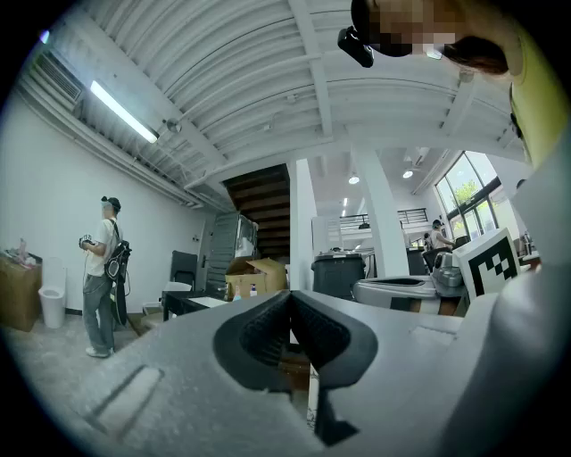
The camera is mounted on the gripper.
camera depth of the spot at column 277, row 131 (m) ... 1.61
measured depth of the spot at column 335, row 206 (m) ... 7.81
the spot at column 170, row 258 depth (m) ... 2.31
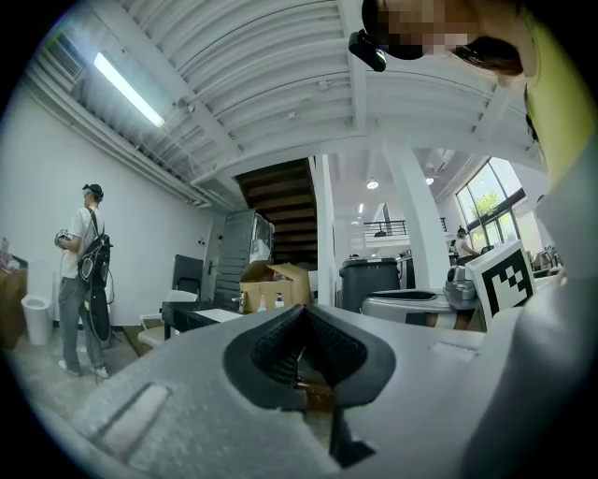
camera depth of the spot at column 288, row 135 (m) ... 1.57
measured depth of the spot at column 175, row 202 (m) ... 2.19
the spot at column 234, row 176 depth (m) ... 2.06
